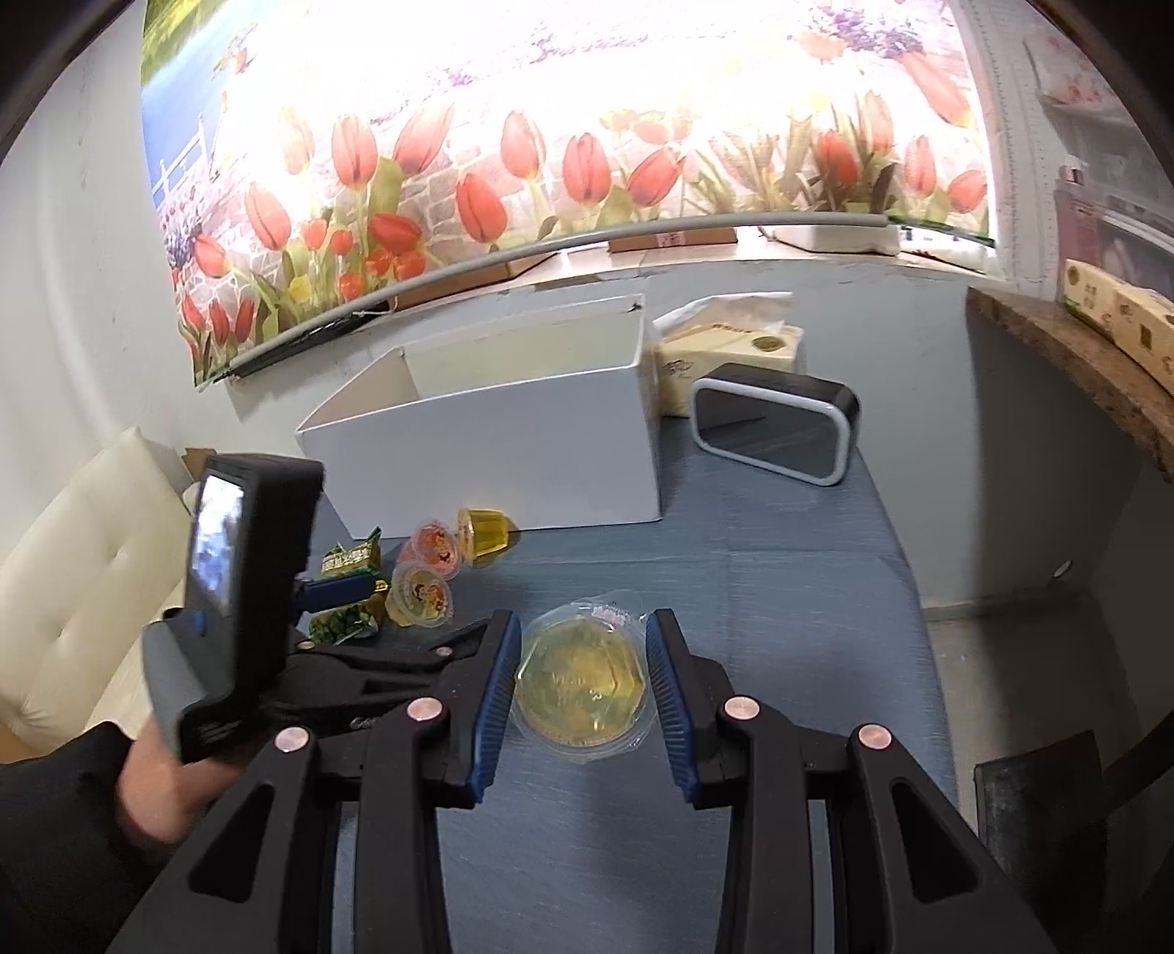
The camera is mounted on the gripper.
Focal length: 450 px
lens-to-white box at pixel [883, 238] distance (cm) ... 44.3
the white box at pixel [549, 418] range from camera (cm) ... 28.3
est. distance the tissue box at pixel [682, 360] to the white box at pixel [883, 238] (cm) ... 41.8
